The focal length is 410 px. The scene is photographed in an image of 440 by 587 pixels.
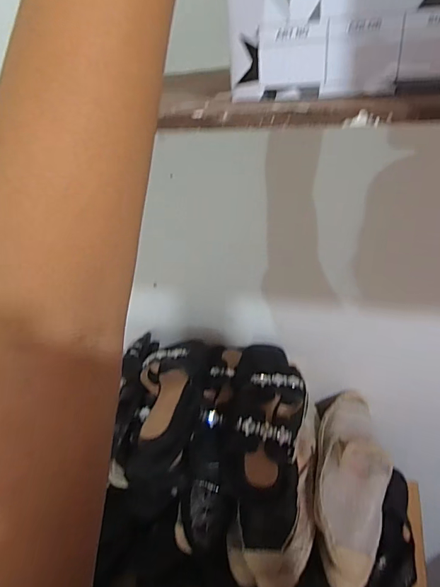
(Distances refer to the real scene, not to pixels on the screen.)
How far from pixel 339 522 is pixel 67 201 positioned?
1.837ft

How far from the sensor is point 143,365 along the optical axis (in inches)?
26.42

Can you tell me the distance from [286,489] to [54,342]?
1.713 feet

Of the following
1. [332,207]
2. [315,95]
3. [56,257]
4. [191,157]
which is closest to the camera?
[56,257]

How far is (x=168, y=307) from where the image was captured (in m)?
0.779

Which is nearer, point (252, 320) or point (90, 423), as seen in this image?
point (90, 423)

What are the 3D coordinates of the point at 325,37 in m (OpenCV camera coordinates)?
(0.058, -0.140, 0.226)

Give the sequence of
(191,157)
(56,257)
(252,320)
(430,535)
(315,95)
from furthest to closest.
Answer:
(430,535) → (252,320) → (191,157) → (315,95) → (56,257)

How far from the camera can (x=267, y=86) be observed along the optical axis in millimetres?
246

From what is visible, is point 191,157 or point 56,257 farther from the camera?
point 191,157

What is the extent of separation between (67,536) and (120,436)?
0.485 m

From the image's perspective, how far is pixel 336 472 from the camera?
585 millimetres

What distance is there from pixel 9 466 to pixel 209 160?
0.589 m

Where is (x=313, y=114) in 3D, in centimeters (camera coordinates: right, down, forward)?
(4.9, -9.4, 21.5)

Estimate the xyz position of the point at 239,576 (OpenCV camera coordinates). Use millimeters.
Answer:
(27, 388, 565)

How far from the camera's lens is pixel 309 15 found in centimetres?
22.2

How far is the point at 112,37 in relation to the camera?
0.127 meters

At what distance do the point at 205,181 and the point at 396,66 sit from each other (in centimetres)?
46.8

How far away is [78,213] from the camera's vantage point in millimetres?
133

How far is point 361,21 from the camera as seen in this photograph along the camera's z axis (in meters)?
0.218

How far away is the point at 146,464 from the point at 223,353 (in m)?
0.247

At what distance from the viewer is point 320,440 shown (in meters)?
0.676

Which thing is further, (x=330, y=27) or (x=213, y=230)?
(x=213, y=230)
